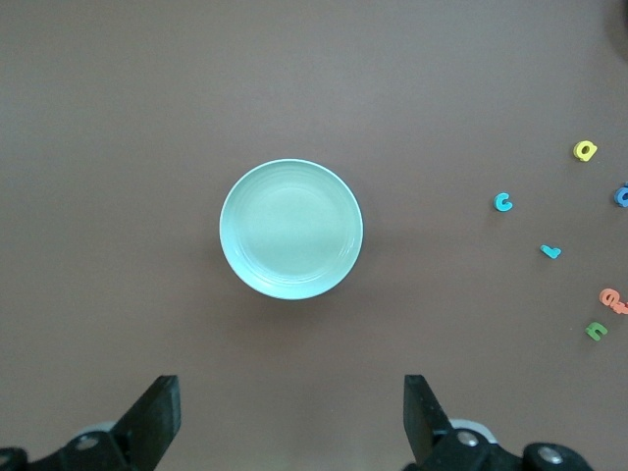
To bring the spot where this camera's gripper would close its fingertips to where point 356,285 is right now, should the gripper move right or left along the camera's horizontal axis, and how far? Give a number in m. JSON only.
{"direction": "right", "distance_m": 0.069}

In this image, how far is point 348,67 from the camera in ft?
1.652

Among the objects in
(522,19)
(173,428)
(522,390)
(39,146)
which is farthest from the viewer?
(522,390)

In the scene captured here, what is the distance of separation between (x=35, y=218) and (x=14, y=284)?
0.361 ft

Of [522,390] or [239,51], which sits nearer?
[239,51]

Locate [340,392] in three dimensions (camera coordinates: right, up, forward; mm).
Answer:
(36, -243, 601)

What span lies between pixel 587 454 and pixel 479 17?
0.701 m

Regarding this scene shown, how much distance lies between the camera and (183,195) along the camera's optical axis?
538 mm

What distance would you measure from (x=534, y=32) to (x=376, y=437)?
63.6 cm

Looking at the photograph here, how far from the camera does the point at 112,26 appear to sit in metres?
0.493

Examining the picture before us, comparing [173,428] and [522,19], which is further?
[522,19]

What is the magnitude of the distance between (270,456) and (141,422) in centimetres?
59.2

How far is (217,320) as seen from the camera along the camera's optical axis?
1.890 ft

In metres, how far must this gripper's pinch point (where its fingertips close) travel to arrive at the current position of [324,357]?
0.442

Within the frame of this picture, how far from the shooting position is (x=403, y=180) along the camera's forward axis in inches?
21.01

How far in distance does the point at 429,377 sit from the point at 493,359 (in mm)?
103

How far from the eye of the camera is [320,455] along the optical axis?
0.625 meters

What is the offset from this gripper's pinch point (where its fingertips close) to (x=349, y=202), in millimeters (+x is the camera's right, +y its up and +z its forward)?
(55, 113, 355)

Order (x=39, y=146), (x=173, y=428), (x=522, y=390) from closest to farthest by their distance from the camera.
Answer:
1. (x=173, y=428)
2. (x=39, y=146)
3. (x=522, y=390)

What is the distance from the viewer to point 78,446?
0.102 metres

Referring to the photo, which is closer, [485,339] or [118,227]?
[118,227]

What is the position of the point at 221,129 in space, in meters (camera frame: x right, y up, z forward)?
(-0.131, 0.152, 0.519)

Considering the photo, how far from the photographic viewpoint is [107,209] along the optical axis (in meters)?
0.541

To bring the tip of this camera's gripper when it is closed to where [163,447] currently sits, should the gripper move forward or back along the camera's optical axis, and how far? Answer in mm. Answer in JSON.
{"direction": "back", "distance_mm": 31}

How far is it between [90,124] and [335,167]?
34.1 cm

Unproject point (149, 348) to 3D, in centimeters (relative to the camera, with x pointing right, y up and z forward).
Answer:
(-25.9, -16.9, 58.6)

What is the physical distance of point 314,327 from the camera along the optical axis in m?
0.578
